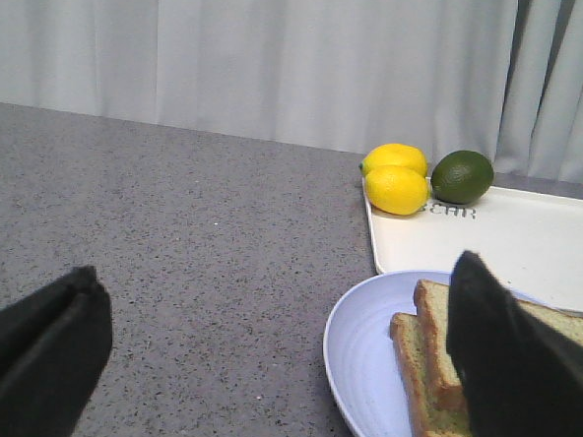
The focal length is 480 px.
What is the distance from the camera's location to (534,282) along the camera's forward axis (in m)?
0.478

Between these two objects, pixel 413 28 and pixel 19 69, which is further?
pixel 19 69

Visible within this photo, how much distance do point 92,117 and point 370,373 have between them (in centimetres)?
58.8

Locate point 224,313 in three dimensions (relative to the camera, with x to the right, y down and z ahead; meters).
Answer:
(-0.053, 0.075, 0.386)

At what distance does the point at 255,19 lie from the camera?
66.1 cm

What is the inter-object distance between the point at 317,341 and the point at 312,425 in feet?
0.248

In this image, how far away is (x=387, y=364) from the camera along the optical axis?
1.167ft

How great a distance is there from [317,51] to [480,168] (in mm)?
277

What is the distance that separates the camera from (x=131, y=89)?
2.352 feet

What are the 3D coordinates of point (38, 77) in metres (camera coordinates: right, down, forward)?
(-0.374, -0.210, 0.715)

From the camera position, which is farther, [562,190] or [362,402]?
[562,190]

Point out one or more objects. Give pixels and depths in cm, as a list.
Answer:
- plate (360,350): 36.1 cm

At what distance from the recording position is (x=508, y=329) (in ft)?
0.269

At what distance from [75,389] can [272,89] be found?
66.4 cm

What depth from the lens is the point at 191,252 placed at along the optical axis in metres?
0.453

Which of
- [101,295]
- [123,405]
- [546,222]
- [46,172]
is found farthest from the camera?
[546,222]

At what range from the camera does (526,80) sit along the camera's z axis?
26.97 inches

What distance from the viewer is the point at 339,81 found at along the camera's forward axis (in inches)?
27.64
